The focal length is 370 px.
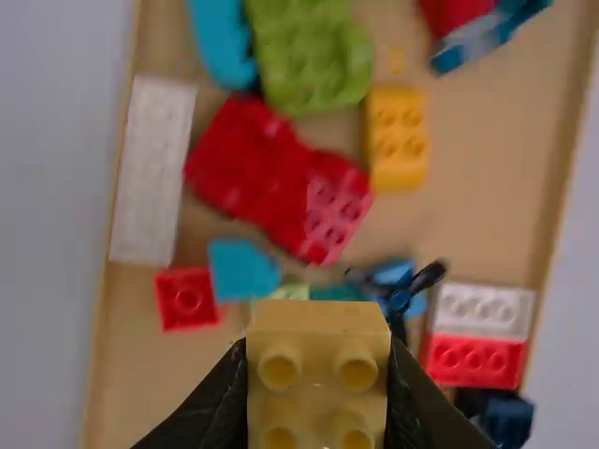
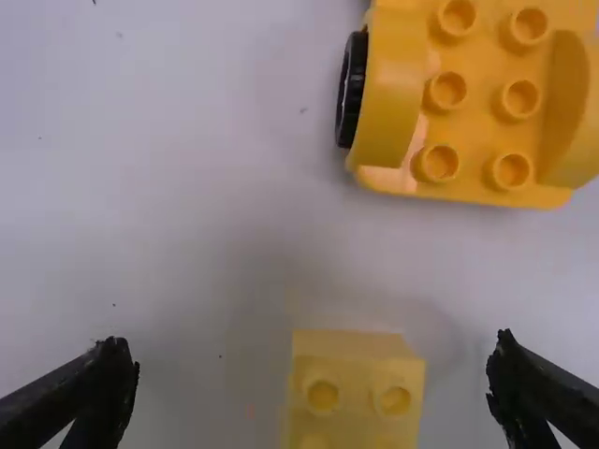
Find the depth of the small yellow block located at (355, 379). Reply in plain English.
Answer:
8.4cm.
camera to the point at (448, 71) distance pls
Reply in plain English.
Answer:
Depth: 8.0cm.
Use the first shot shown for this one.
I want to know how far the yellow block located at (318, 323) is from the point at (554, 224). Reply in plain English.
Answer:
Around 22.3cm.
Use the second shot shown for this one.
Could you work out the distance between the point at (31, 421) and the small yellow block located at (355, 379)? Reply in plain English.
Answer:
Straight line: 6.2cm.
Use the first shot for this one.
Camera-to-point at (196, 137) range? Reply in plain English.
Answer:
It's 20.3cm away.
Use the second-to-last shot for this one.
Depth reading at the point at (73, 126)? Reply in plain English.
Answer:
The point at (73, 126) sits about 20.2cm away.
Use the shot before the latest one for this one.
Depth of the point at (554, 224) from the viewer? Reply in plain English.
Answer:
Around 23.9cm.
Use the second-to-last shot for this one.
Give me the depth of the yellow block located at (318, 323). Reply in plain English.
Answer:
The yellow block located at (318, 323) sits about 8.6cm away.
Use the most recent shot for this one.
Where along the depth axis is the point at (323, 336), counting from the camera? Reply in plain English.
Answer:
The camera is 10.0cm from the point at (323, 336).
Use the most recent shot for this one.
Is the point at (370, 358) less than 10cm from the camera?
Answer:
Yes.
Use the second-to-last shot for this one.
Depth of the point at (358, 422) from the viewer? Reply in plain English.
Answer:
I'd say 8.1cm.
